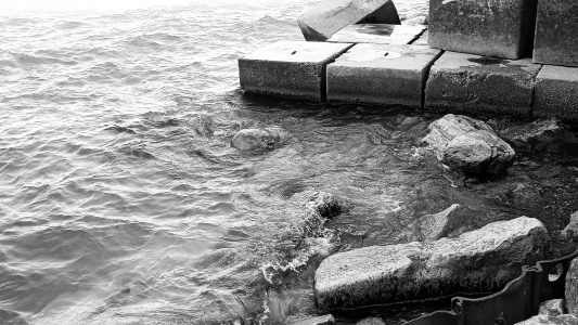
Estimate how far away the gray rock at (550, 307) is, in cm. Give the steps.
Edges: (538, 311), (564, 308)
Physical size ~ 16.5 cm
Apparent size = sqrt((564 - 538)**2 + (311 - 308)**2) = 26 px
Focal length ~ 660 px
Distance from the camera = focal length * physical size / apparent size = 660 * 16.5 / 26 = 418.8 cm
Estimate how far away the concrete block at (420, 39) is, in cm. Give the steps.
Edges: (411, 43), (428, 43)
Physical size ~ 23.6 cm
Apparent size = 428 - 411 = 17 px
Distance from the camera = focal length * physical size / apparent size = 660 * 23.6 / 17 = 916.2 cm
